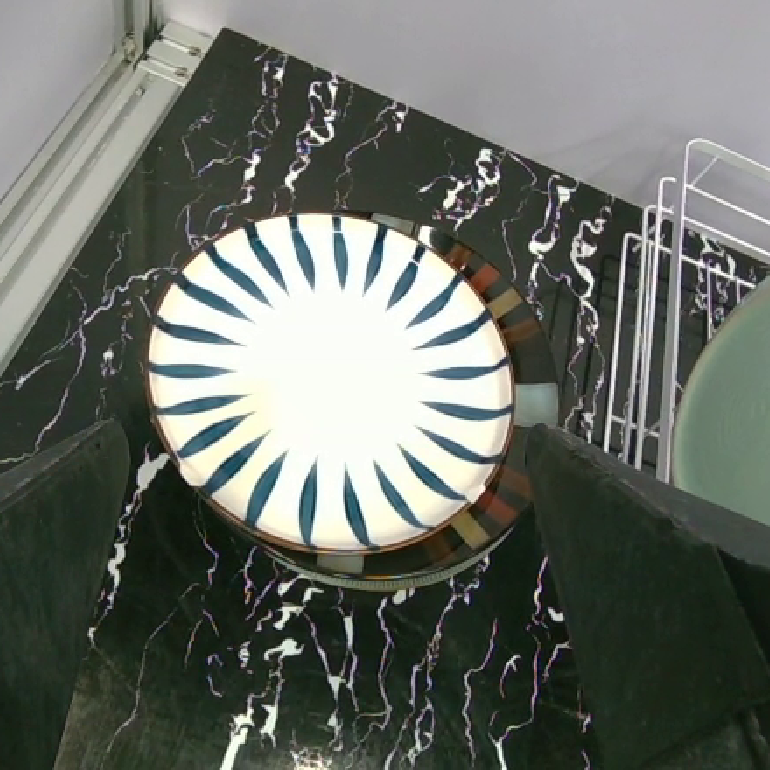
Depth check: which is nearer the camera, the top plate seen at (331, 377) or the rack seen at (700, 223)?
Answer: the top plate
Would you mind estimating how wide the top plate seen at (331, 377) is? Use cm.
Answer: 19.7 cm
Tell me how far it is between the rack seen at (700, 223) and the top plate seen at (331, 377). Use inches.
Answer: 17.9 in
